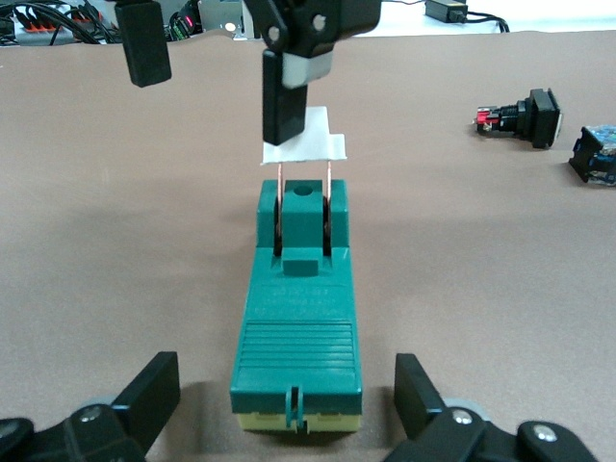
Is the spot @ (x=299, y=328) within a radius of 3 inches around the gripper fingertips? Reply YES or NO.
YES
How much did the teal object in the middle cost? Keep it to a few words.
Can't tell from the photo.
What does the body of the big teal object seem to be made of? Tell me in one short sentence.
It seems to be made of molded plastic.
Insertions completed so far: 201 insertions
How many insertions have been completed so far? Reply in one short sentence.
So far, 201 insertions have been completed.
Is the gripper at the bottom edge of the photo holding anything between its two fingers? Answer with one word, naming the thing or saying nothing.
Nothing
